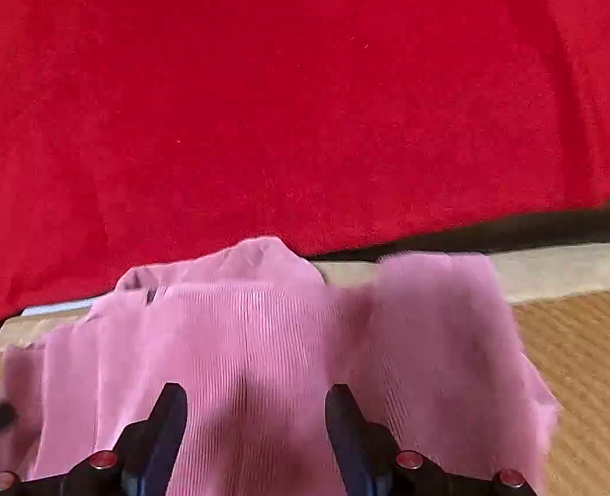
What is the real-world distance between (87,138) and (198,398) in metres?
0.284

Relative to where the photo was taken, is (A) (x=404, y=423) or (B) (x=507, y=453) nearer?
(B) (x=507, y=453)

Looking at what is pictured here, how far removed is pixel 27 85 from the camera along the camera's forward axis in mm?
291

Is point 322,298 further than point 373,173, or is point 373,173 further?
point 373,173

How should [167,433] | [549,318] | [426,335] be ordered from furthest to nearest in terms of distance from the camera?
[549,318]
[426,335]
[167,433]

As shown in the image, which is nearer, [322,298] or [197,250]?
[322,298]

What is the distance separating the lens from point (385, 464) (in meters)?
0.073

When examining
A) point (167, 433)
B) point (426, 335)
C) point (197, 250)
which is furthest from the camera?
point (197, 250)

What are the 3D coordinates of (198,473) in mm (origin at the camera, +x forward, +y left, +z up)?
(124, 43, -94)

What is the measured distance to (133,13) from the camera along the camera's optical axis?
0.256 m

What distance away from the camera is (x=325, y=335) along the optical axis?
0.164m

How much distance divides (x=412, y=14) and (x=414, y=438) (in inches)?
10.35

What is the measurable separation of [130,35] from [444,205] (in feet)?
1.002

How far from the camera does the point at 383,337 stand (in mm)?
158

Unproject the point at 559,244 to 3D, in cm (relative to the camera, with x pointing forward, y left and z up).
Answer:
(22.4, -19.6, 1.0)

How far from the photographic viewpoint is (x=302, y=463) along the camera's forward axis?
0.127m

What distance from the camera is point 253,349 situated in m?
0.162

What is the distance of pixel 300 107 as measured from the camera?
0.825 ft

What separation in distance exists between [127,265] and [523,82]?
1.226ft

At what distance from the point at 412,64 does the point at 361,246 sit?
142 millimetres

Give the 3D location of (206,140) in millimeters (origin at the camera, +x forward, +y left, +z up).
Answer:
(274, 76, 88)

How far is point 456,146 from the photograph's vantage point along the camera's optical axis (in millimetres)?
231

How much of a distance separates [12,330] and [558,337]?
1.814ft
